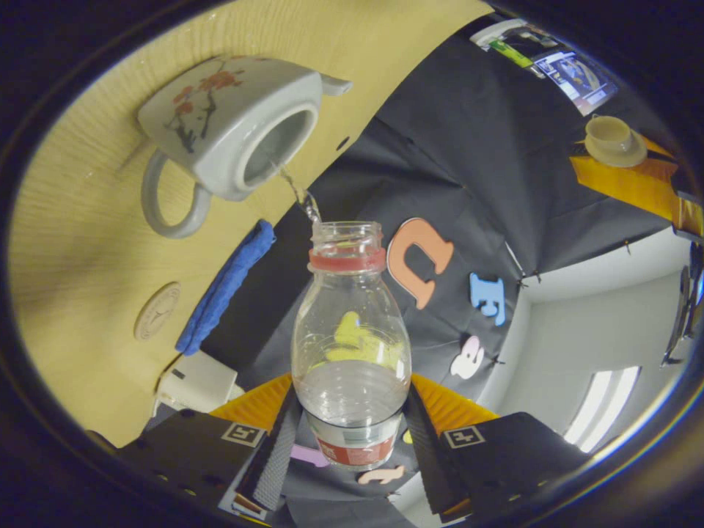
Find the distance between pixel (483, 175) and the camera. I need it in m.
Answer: 0.790 m.
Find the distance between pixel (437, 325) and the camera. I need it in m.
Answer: 0.894 m.
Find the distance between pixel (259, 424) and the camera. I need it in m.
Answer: 0.070 m.
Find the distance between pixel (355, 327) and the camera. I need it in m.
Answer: 0.092 m.
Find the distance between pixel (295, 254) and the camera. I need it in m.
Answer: 0.684 m.
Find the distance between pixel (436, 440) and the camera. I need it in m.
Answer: 0.061 m.
